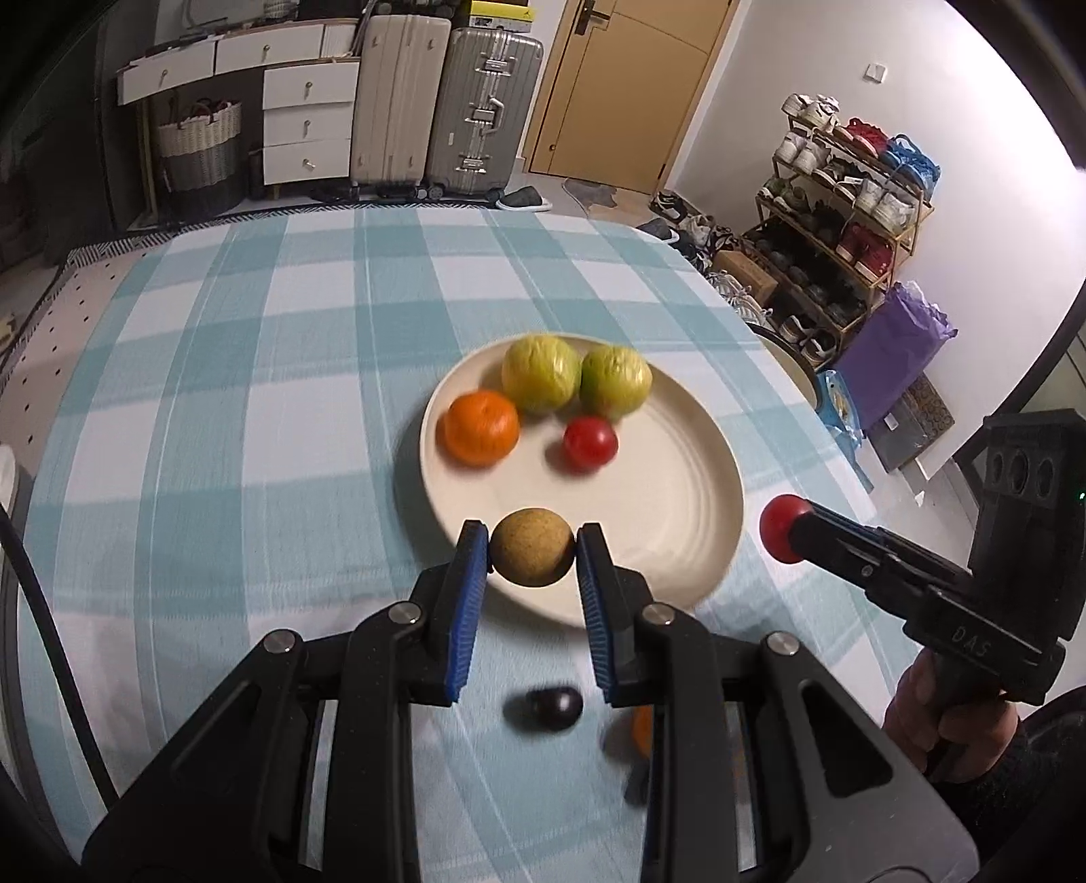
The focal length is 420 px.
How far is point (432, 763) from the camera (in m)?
0.132
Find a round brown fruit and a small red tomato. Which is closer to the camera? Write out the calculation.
Round brown fruit: pixel (531, 554), depth: about 11.6 cm
Small red tomato: pixel (589, 443), depth: about 23.2 cm
Comparison: 11.6 < 23.2
Answer: round brown fruit
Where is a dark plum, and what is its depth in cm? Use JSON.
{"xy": [552, 707], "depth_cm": 14.5}
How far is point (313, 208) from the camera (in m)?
1.239
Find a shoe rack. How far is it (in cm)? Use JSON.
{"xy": [856, 197], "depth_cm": 98.7}
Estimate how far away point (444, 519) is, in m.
0.184
